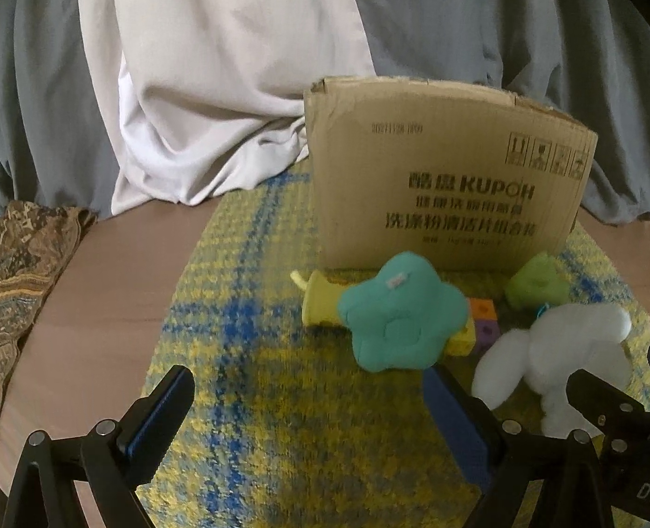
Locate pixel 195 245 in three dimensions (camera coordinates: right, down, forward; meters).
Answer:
(-0.155, -0.024, 0.321)

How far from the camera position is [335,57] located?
1.173 ft

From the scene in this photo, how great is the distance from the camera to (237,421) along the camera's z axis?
0.517 feet

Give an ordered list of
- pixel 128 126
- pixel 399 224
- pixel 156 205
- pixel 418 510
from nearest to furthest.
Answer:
pixel 418 510 < pixel 399 224 < pixel 128 126 < pixel 156 205

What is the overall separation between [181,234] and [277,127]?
24.0cm

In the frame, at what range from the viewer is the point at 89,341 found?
223 millimetres

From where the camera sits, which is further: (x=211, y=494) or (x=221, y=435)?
(x=221, y=435)

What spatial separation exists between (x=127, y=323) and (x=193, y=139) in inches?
11.13

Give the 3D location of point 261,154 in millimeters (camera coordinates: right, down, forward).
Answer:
(-95, -170, 409)

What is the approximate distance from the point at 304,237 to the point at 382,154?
144 mm

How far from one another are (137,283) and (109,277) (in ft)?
0.229

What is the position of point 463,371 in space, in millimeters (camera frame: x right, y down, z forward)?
(95, 70, 168)

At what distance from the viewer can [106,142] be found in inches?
17.26

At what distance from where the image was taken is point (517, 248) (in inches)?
8.25

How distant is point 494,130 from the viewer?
0.491 feet

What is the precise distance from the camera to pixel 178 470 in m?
0.130

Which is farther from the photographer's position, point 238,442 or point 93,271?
point 93,271

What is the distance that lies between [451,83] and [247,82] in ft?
0.956

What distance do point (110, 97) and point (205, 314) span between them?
456mm

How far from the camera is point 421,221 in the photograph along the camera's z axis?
20.7 centimetres

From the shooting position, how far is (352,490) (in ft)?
0.397

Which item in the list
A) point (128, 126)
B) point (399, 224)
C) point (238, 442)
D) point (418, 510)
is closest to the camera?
point (418, 510)
